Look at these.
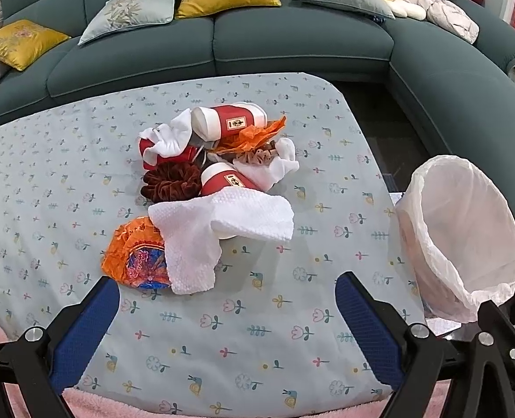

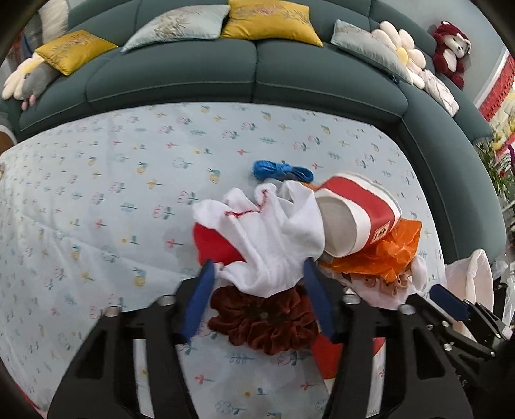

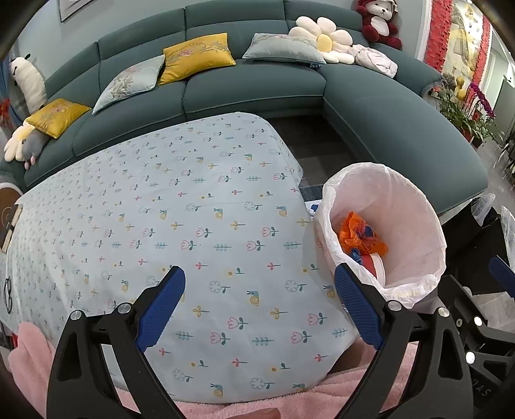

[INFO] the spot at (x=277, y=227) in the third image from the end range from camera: 26cm
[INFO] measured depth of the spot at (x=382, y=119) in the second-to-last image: 69cm
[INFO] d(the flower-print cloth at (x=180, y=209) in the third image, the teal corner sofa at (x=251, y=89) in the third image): 72cm
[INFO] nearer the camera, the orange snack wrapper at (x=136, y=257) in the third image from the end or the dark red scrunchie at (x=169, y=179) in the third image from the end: The orange snack wrapper
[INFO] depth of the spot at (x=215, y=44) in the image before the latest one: 53cm
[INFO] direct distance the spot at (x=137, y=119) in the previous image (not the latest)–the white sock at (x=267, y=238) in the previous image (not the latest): 29cm
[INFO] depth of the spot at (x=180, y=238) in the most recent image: 28cm
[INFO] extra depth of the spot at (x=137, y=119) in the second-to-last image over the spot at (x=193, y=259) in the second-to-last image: 8cm
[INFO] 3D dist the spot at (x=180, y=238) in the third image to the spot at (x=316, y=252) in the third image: 20cm
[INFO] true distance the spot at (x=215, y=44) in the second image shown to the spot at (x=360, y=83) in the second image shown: 57cm
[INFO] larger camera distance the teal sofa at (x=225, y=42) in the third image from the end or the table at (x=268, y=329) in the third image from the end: The teal sofa
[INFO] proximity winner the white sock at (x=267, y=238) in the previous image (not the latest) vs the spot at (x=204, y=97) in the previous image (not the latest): The white sock at (x=267, y=238) in the previous image (not the latest)
